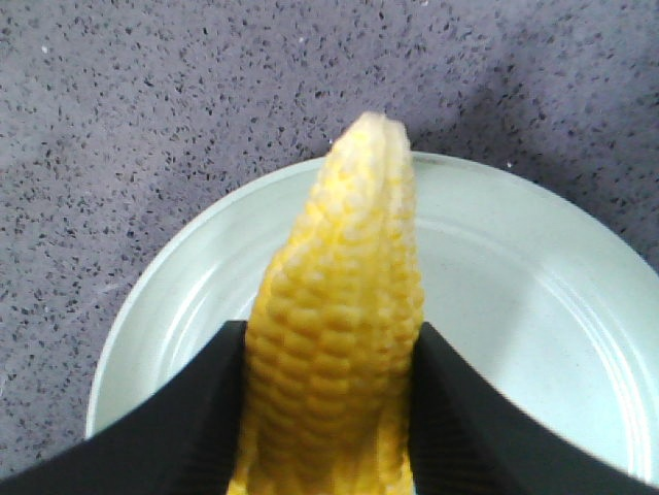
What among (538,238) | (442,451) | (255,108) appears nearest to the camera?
(442,451)

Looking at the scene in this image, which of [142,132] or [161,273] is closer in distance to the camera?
[161,273]

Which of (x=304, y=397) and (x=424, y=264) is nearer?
(x=304, y=397)

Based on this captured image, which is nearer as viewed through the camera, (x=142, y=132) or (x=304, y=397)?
(x=304, y=397)

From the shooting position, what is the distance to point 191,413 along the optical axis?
0.079 meters

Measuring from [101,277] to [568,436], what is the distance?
0.175 m

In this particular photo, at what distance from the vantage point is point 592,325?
6.18 inches

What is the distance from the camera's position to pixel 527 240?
157mm

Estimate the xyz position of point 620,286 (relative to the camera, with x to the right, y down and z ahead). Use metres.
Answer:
(0.082, 0.015, 0.149)

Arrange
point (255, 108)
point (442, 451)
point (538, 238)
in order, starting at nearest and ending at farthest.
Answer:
point (442, 451), point (538, 238), point (255, 108)

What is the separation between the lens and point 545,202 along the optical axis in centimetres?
14.9

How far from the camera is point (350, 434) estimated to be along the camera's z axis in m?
0.103

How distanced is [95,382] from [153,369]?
0.062ft

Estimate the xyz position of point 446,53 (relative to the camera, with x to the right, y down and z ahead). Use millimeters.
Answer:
(39, -63, 179)

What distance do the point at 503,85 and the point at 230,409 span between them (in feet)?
0.455

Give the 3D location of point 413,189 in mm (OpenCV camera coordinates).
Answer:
(17, -10, 113)

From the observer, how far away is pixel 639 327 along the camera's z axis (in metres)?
0.149

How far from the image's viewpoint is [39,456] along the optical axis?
0.665 feet

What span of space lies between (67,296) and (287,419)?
0.139 meters

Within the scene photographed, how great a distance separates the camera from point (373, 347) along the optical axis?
10.1 cm

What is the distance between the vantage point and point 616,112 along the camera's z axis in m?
0.169

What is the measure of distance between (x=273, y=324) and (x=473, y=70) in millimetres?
122

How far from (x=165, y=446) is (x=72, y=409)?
0.519 ft
